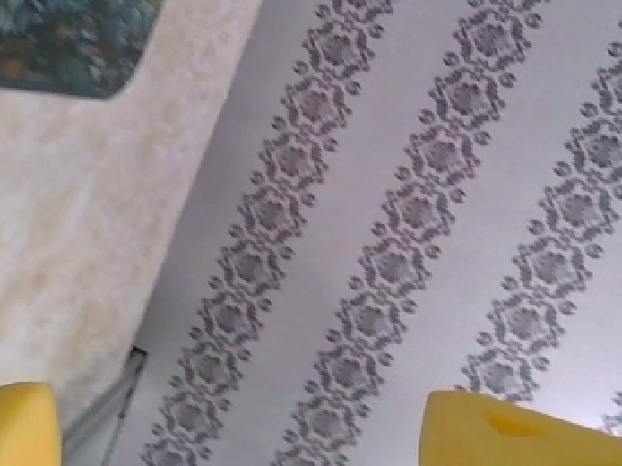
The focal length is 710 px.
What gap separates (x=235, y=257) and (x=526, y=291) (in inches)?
11.27

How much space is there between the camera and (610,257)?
696 mm

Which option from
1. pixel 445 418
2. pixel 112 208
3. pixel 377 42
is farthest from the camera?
pixel 377 42

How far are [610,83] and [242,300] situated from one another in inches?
16.19

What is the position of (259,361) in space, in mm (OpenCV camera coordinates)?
(-56, 133, 752)

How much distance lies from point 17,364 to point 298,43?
42.1cm

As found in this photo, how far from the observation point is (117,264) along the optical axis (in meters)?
0.52

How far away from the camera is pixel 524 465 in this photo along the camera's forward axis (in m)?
0.07

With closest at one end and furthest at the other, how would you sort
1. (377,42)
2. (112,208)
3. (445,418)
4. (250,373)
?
(445,418) → (112,208) → (377,42) → (250,373)

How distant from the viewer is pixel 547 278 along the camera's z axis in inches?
27.79

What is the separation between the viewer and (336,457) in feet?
2.49

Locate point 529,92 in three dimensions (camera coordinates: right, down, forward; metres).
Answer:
(0.205, -0.134, 0.679)

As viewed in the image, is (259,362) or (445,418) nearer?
(445,418)

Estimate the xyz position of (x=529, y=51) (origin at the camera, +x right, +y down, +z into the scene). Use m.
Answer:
(0.205, -0.172, 0.673)

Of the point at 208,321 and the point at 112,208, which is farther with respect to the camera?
the point at 208,321

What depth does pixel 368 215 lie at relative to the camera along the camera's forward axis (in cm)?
71.5

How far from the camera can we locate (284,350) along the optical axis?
747 millimetres

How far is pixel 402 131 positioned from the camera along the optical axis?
0.70m

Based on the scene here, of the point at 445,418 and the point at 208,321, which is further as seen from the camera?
the point at 208,321

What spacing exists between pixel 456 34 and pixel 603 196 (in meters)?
0.20

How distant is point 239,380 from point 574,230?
14.40 inches

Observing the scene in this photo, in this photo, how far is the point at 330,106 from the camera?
0.70m

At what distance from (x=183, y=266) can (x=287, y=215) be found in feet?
0.41
